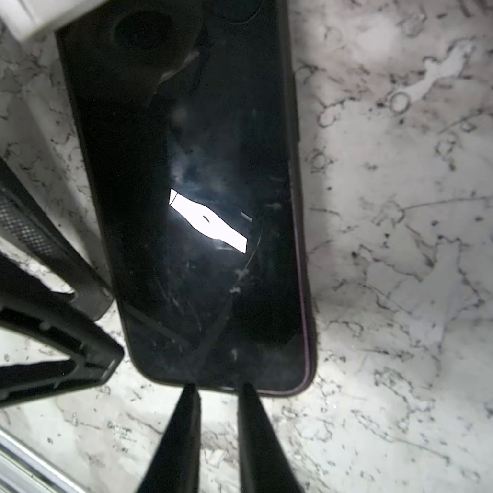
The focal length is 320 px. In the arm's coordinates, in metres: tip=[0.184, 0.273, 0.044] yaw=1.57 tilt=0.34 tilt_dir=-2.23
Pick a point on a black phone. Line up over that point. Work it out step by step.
Black phone: at (201, 201)
Spot straight below the gripper: (236, 343)
Offset right in the image ~ -0.012 m
Offset up in the image ~ 0.050 m
Image right, in the arm's axes = (cos(yaw), sin(yaw)) = (cos(1.57), sin(1.57)) = (0.001, 1.000)
Image up, in the arm's axes = (-sin(yaw), cos(yaw)) = (-1.000, 0.001)
Move = offset right * image right + offset up * image up = -0.012 * (0.001, 1.000) + 0.050 * (-1.000, 0.001) = (-0.050, -0.012) m
Target = tip + move = (0.184, 0.273) + (-0.050, -0.012) = (0.134, 0.261) m
Distance to move = sqrt((-0.050)**2 + (-0.012)**2) = 0.051 m
Lined up before moving (within 0.02 m)? 0.051 >= 0.02, so no
